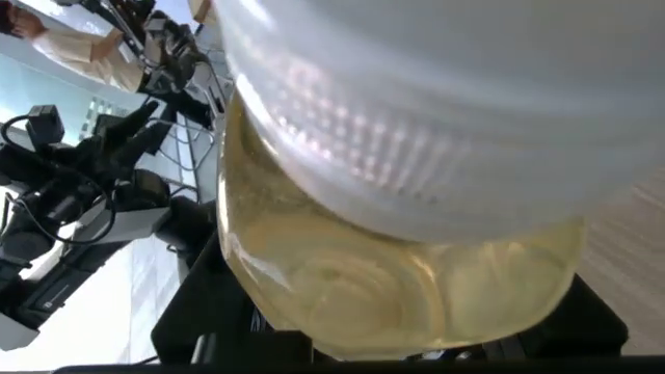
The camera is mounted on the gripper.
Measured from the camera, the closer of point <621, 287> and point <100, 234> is point <621, 287>.
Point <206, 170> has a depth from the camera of 3.029 m.
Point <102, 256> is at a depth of 0.539 m.
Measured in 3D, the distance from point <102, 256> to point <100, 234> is 0.045 m.
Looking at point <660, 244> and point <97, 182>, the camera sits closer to point <660, 244>.
